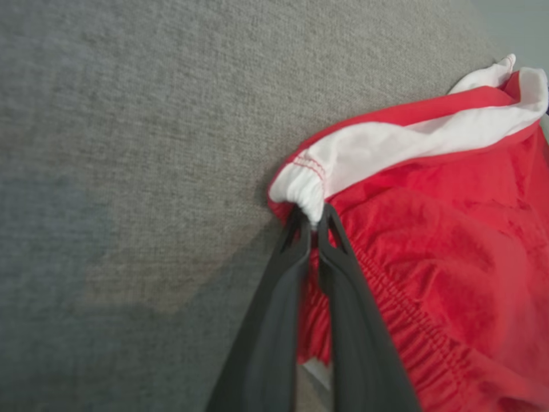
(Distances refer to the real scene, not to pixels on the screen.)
Any idea how far pixel (x=315, y=159) is from pixel (x=279, y=102)?
24 mm.

Who's farther from the camera here, pixel (x=415, y=90) or pixel (x=304, y=182)?
Pixel (x=415, y=90).

What's the distance between pixel (x=437, y=186) and pixel (x=185, y=258)?
131 mm.

Tell me the distance from the viewpoint to pixel (x=115, y=22).
74 mm.

how about pixel (x=279, y=102), is it farther than 50 mm from the camera
Reply YES or NO.
YES.

Identify the one closer to the camera: pixel (x=437, y=186) or pixel (x=315, y=159).
Pixel (x=315, y=159).

Quick one: depth of pixel (x=185, y=258)?
81 mm.

